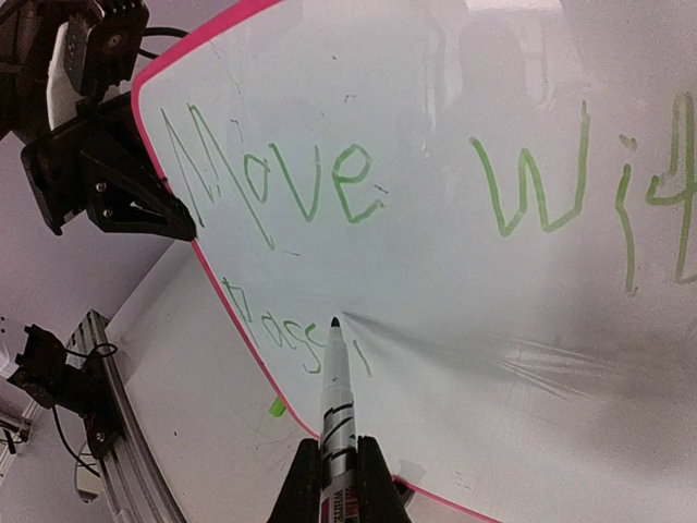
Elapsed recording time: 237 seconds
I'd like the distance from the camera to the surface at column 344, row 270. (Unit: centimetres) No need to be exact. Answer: 13 cm
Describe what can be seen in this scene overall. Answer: A white board with a pink edge fills much of the view, with large green handwriting across it. Black gripper fingers at the bottom hold a marker with its dark tip pointing up the board. Black robotic parts are visible on the left, along with a metal rail and some cables.
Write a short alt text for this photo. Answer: A robot gripper holds a marker up to a pink-edged whiteboard with green handwriting on it.
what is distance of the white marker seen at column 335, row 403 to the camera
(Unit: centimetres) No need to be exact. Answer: 10 cm
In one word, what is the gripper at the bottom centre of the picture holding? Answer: Marker
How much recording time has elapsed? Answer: The elapsed recording time is 237 seconds.
